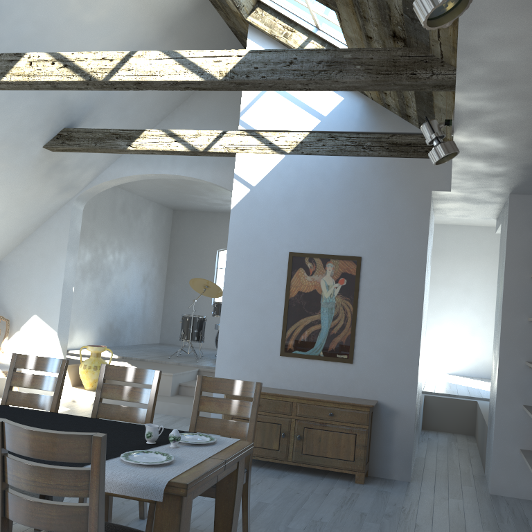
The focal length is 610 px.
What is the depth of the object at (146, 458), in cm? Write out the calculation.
Endpoints: (120, 457), (173, 457)
True span ≈ 25.4 cm
Apparent span = 173 - 120 = 53 px
Depth = focal length * true span / apparent span = 610 * 25.4 / 53 = 292.3 cm
